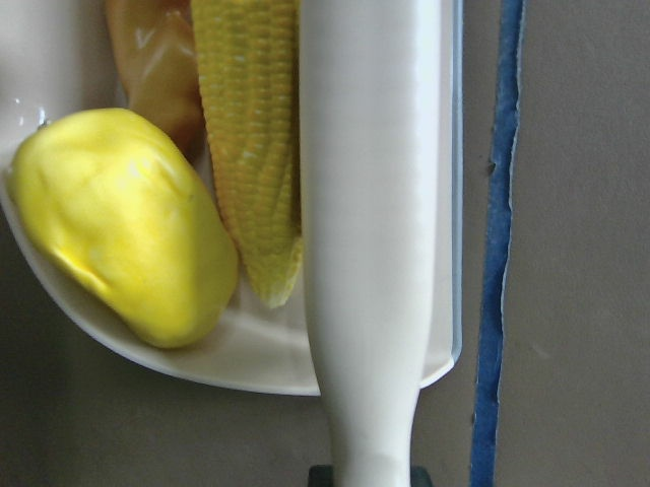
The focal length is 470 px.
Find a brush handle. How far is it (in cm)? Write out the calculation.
Location: (371, 51)
Edge pixels: (306, 243), (435, 243)
Apparent size = 435 - 306 = 129 px
True size ≈ 3.1 cm
Depth = focal length · true size / apparent size = 470 · 3.1 / 129 = 11.3 cm
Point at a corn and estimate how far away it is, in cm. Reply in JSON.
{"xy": [247, 38], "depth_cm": 14.3}
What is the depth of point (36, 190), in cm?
14.2
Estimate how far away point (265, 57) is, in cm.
14.1
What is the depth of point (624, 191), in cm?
18.6
